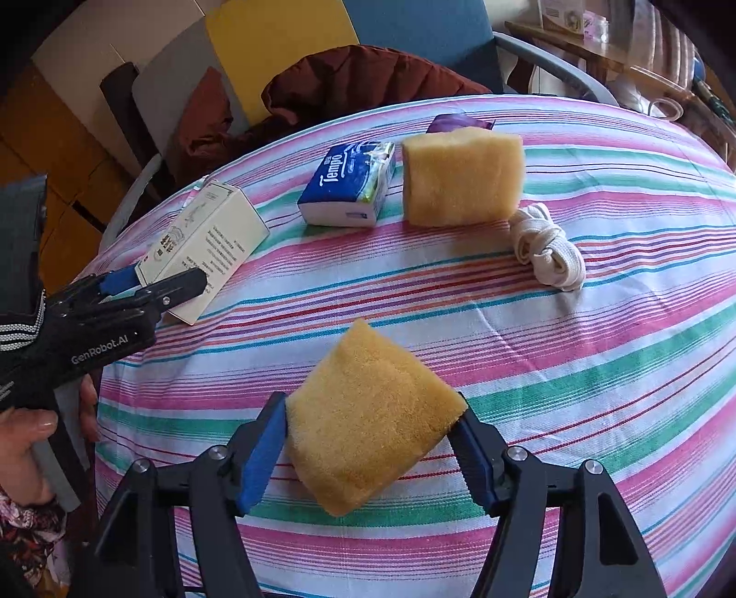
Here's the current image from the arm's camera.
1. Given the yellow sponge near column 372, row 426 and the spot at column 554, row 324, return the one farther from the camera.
Looks like the spot at column 554, row 324.
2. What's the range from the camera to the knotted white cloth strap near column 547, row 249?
118 mm or so.
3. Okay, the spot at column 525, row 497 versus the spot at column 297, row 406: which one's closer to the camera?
The spot at column 525, row 497 sits closer.
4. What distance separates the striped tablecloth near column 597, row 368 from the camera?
Roughly 106 mm.
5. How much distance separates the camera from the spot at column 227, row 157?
Maybe 469 mm.
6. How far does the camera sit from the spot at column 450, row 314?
Looks like 142 mm.
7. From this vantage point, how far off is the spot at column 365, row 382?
It's roughly 103 mm from the lens.
